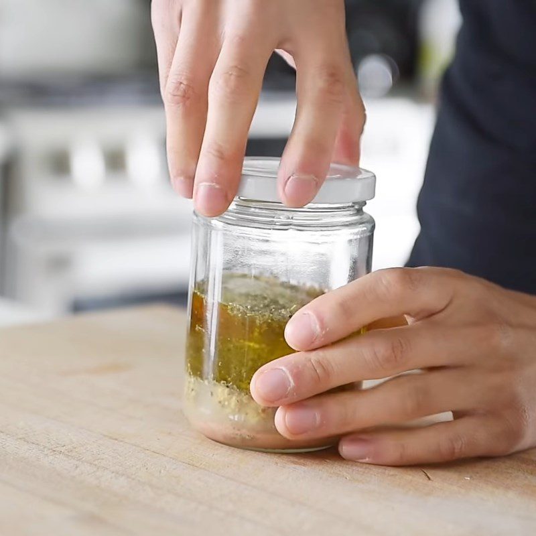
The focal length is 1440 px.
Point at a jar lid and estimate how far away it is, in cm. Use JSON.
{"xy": [328, 193], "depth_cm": 55.4}
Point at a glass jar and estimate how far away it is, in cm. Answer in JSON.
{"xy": [264, 293], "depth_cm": 57.7}
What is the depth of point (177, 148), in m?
0.56
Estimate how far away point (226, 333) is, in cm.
57.5
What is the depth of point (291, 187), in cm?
53.5
